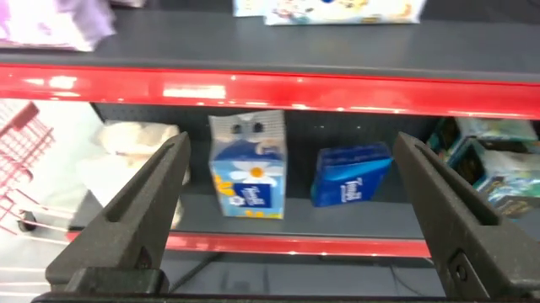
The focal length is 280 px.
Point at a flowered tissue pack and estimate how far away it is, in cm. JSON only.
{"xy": [285, 16], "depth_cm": 35.9}
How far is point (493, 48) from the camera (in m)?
0.34
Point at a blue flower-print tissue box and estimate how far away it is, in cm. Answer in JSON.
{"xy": [248, 156], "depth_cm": 49.7}
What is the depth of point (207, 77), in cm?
30.3
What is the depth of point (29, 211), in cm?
112.5
